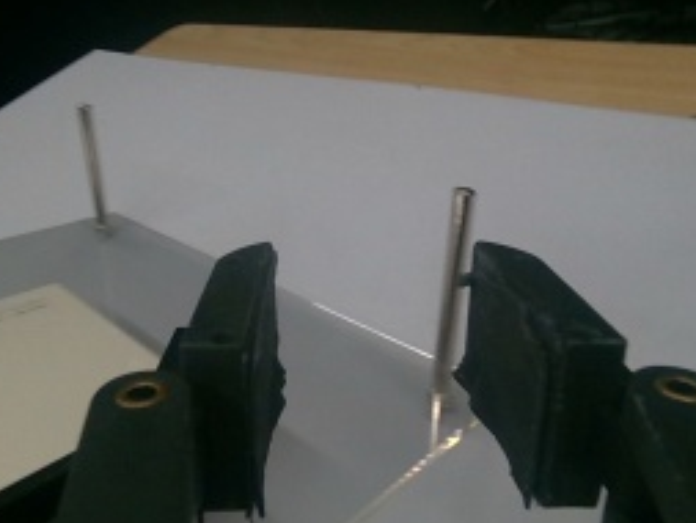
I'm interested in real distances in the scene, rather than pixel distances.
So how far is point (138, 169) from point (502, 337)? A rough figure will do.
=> They're about 33cm apart.
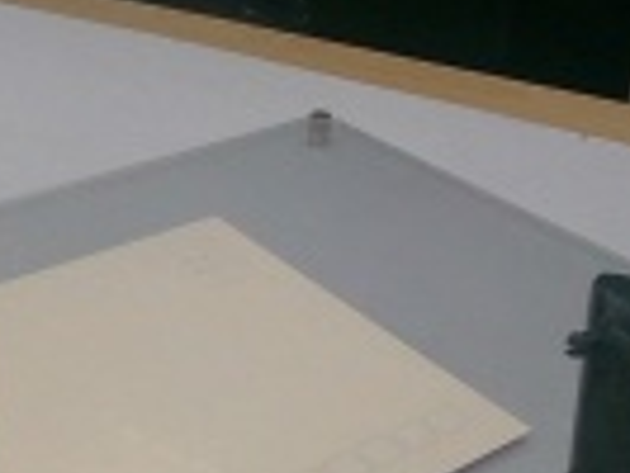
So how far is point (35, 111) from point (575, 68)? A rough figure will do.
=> They're about 148cm apart.
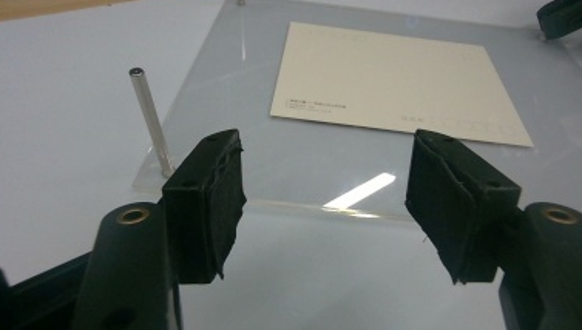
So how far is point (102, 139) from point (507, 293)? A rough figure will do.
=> They're about 22cm apart.
